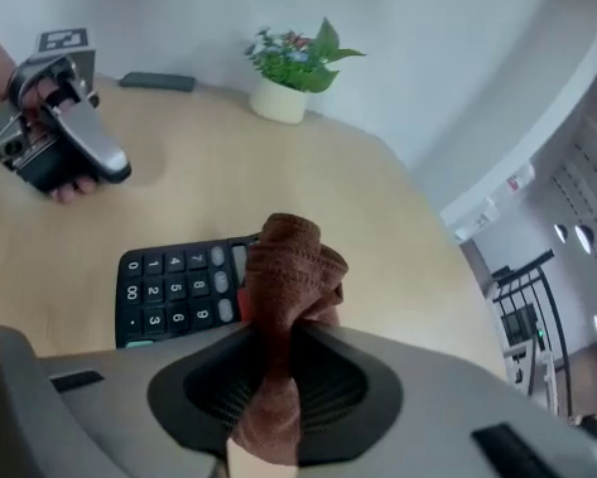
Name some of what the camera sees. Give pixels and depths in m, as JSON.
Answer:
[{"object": "rust-brown knitted cloth", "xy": [290, 274], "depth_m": 0.097}]

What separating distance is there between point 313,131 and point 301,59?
17.0cm

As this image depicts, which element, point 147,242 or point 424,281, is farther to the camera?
point 424,281

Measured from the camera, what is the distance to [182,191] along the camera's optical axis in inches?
7.33

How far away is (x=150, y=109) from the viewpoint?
0.728 feet

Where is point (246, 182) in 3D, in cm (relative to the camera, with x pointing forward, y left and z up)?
(23.6, 6.8, 7.4)

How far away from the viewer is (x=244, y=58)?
0.313 m

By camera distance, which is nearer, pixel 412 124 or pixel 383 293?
pixel 383 293

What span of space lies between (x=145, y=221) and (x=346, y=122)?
0.638 metres

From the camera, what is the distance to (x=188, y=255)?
0.436ft

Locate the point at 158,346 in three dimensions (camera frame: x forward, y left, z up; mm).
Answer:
(63, 57, -47)

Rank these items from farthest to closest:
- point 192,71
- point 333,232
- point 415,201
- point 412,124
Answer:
1. point 412,124
2. point 415,201
3. point 192,71
4. point 333,232

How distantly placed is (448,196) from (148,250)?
122.3 centimetres

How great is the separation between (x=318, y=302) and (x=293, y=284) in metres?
0.017

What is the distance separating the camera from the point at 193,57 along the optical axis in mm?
270

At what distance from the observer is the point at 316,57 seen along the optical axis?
0.261 m

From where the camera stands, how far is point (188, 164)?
207 millimetres

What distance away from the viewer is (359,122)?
57.6 centimetres
